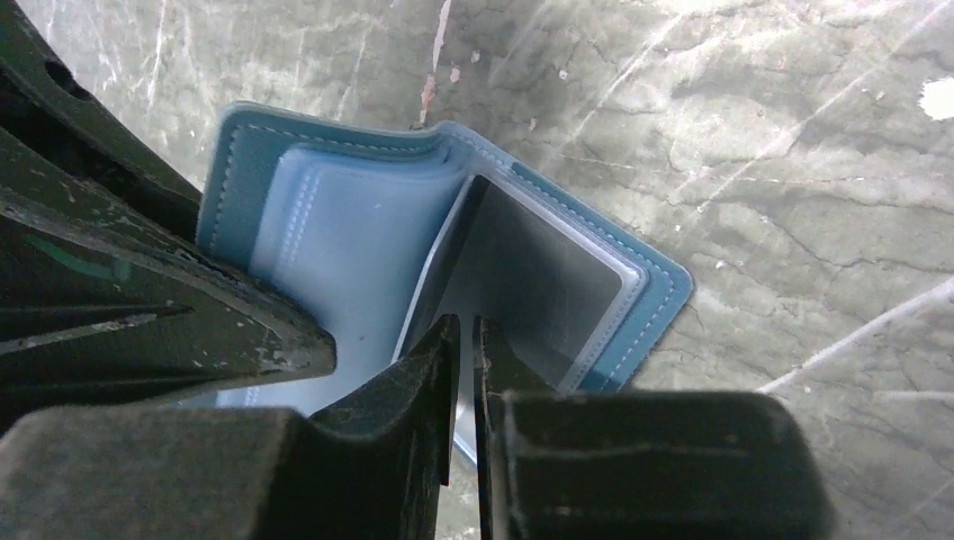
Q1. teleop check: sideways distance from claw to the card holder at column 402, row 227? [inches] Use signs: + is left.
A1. 0.6

